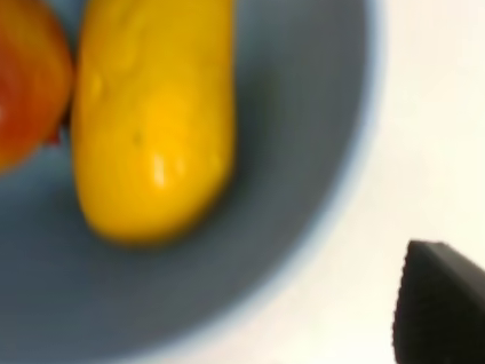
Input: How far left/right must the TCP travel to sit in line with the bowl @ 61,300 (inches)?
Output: 1.3in left, approximately.
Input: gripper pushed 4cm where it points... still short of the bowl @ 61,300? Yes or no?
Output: yes
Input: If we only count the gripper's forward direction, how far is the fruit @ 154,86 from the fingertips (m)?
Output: It's 0.107m.
